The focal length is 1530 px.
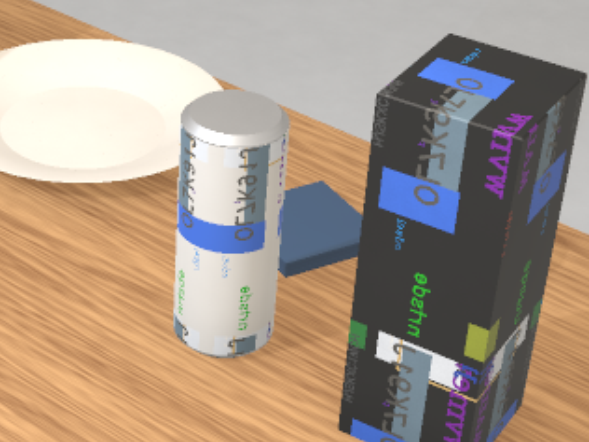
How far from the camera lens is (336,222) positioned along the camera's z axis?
2.928 feet

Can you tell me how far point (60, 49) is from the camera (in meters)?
1.038

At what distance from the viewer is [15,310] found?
815 millimetres

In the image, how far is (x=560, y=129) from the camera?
2.199 feet

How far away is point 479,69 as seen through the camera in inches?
26.57

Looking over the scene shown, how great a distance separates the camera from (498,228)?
0.652 metres

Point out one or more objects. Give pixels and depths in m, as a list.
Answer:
- box (455,248): 0.668 m

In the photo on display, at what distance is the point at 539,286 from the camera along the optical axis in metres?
0.732
